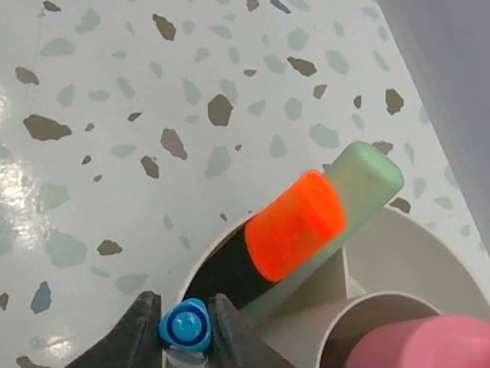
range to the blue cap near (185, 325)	5 inches
